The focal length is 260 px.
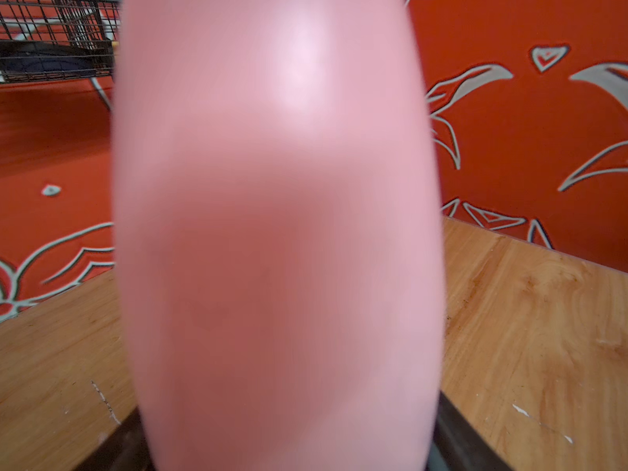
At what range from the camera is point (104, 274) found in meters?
0.402

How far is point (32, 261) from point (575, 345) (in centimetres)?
67.6

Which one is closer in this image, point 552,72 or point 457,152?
point 552,72

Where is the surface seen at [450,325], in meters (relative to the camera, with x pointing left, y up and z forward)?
(-0.162, -0.101, 0.326)

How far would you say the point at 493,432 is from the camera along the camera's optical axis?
0.238 meters

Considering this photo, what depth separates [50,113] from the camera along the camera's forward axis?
0.314m

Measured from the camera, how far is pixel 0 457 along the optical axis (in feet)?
0.730

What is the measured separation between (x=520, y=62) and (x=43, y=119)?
26.94 inches

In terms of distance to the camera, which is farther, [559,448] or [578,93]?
[578,93]

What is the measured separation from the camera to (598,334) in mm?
314

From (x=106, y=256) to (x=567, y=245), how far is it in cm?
78.3

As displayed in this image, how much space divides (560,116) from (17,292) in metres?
0.827

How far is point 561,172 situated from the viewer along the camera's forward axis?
44.9 centimetres

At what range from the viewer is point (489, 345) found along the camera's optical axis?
0.998 feet

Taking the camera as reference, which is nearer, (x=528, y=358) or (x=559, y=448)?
(x=559, y=448)

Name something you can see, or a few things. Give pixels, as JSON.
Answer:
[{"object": "opaque pink spray bottle", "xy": [275, 211]}]

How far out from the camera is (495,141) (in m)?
0.487

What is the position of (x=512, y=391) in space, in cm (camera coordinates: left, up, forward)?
(-18.9, -14.0, 26.5)
